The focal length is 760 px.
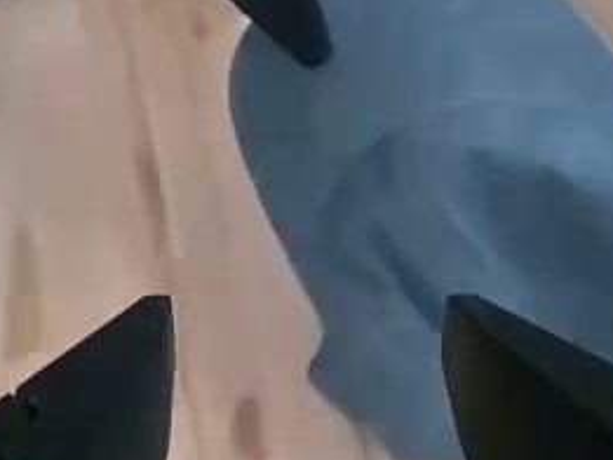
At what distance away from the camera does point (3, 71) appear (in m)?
0.581

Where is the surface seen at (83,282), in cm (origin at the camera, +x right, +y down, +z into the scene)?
(-13.8, 3.2, 46.0)

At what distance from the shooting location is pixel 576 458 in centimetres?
7.5

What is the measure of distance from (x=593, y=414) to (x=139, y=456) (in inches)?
1.84

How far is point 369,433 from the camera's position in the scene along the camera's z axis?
35.6cm

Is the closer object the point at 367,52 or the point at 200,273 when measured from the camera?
the point at 367,52

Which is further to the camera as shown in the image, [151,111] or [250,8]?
[151,111]

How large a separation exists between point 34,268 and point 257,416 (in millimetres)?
193

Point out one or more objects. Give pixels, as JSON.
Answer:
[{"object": "hat", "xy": [543, 240]}]

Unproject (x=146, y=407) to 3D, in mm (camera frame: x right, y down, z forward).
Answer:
(-18, 20, 85)

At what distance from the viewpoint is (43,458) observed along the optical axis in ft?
0.198

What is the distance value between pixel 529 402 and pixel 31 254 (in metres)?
0.452

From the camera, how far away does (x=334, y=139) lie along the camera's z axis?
0.289 metres

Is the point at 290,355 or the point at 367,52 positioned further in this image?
the point at 290,355

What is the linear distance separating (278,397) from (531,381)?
0.310 meters

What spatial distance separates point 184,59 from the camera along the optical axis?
0.506m

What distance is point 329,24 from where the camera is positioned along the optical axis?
296 millimetres

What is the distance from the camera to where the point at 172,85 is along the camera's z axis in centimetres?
50.1
